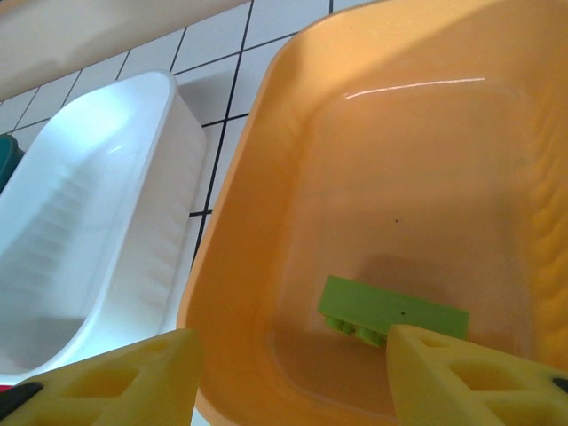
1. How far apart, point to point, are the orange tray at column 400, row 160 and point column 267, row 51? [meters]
0.206 metres
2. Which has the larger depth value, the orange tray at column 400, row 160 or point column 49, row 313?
Point column 49, row 313
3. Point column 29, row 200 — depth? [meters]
0.303 metres
